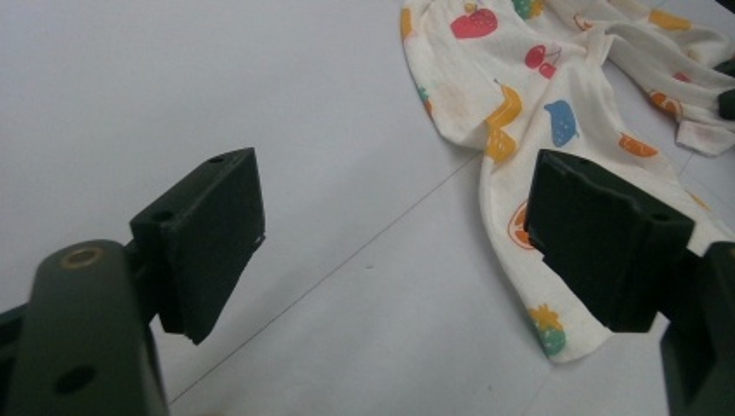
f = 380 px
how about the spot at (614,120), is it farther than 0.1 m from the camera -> Yes
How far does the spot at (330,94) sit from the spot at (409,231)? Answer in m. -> The Euclidean distance from the spot at (409,231) to the spot at (330,94) measures 0.082 m.
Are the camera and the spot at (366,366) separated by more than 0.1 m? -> Yes
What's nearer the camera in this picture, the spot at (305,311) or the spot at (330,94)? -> In the comparison between the spot at (305,311) and the spot at (330,94), the closer to the camera is the spot at (305,311).
